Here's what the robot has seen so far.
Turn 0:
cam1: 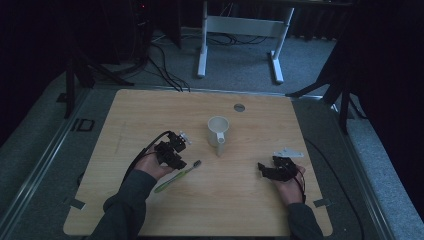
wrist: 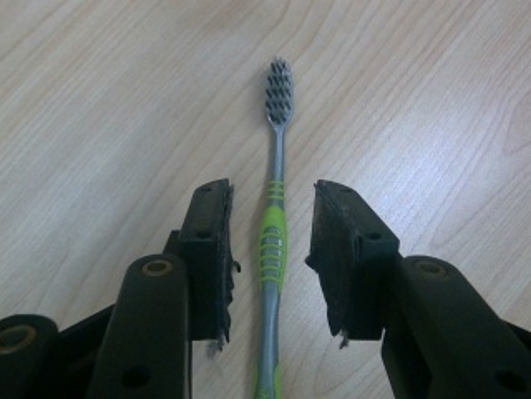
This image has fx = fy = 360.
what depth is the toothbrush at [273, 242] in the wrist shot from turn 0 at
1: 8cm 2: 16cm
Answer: 2: 16cm
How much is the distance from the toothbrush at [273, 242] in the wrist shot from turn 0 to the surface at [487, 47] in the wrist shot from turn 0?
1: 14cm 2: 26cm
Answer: 1: 14cm
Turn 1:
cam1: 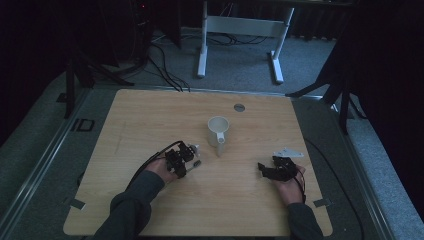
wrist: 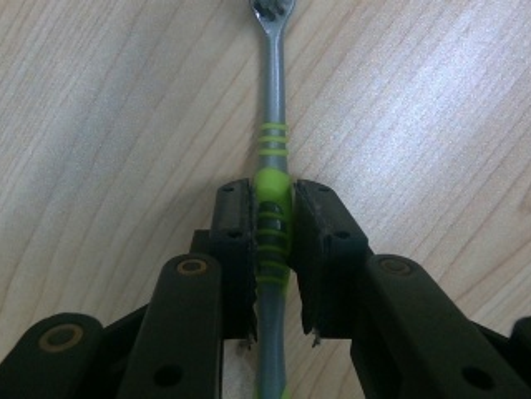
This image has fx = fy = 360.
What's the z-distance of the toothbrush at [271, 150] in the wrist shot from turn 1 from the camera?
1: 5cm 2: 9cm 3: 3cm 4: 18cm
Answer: 2: 9cm
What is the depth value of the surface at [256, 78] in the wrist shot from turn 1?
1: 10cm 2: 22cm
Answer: 1: 10cm
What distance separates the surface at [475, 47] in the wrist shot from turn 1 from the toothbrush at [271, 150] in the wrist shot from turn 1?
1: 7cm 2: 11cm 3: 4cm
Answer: 1: 7cm
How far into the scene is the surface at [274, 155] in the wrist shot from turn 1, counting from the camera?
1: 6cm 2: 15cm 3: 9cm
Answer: 3: 9cm
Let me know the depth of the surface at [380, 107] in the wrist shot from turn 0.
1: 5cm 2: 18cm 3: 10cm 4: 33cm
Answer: 2: 18cm
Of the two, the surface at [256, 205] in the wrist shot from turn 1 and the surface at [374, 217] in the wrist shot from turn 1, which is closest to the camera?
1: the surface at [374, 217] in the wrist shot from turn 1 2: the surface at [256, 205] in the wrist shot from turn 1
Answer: 2: the surface at [256, 205] in the wrist shot from turn 1
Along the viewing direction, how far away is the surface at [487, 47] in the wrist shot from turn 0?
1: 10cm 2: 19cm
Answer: 2: 19cm
